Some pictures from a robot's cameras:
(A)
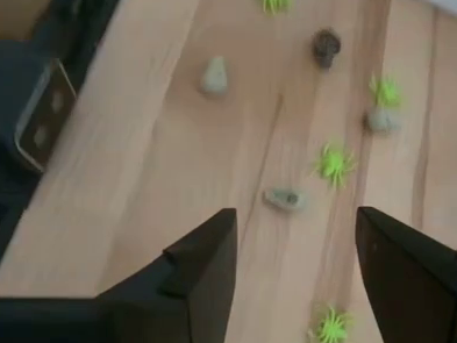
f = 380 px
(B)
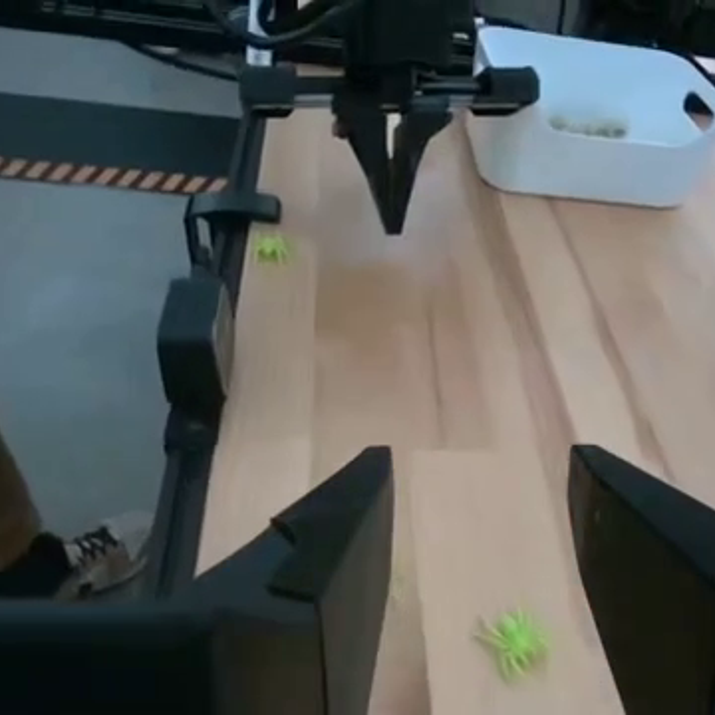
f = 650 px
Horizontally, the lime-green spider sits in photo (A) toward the right.
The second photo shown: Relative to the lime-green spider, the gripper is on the left.
